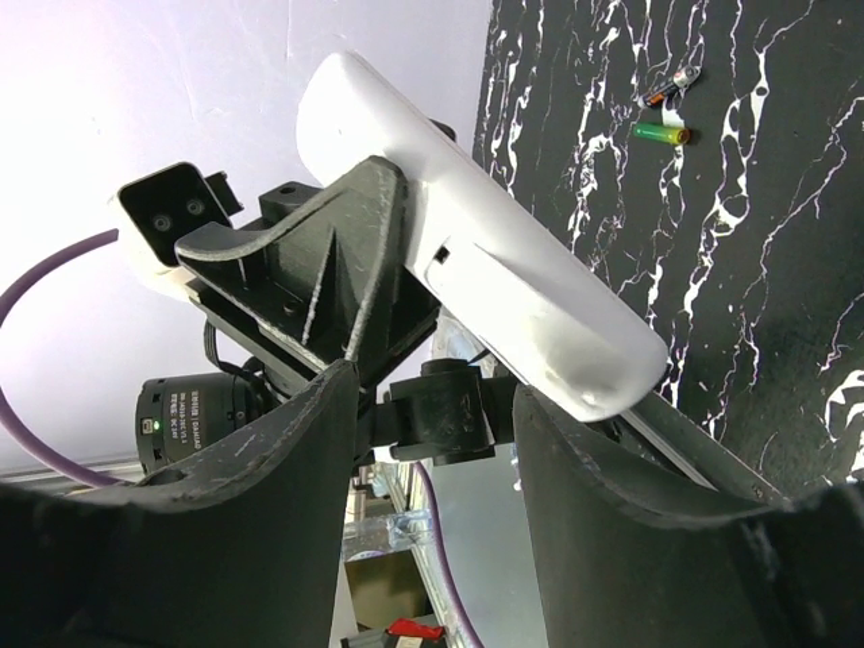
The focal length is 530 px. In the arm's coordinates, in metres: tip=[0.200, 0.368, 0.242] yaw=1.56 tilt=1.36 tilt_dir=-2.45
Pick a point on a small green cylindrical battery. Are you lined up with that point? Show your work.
Small green cylindrical battery: pixel (650, 131)
Where the gripper would land if it went straight down: (563, 390)
Gap right in the picture ≈ -0.156 m (measured parallel to the ground, though from here the point appears right of the landing spot)
Gap up in the picture ≈ 0.147 m
Picture right, in the arm's axes = (cos(yaw), sin(yaw)) = (cos(1.56), sin(1.56)) = (0.011, 1.000)
Picture up, in the arm's axes = (-sin(yaw), cos(yaw)) = (-1.000, 0.011)
Move = gap right × picture right + gap up × picture up = -0.156 × (0.011, 1.000) + 0.147 × (-1.000, 0.011) = (-0.149, -0.154) m
New position = tip + move = (0.200, 0.368) + (-0.149, -0.154) = (0.051, 0.214) m
Distance to move = √((-0.149)² + (-0.154)²) = 0.214 m
Lined up (within 0.02 m)? 0.214 ≥ 0.02, so no
